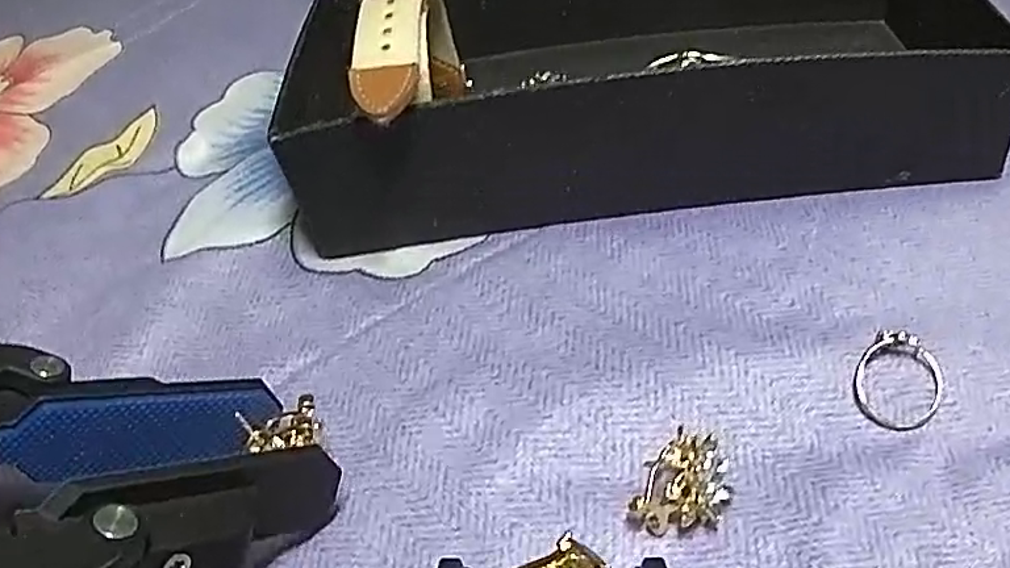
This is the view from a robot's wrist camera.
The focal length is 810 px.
1. For someone behind the camera facing the same way, is the gold brooch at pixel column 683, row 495 on their right-hand side? Format: JSON
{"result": "yes"}
2. Pushed sideways the short way to the frame's border, which border does the gold brooch hit, left or right? Format: JSON
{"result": "right"}
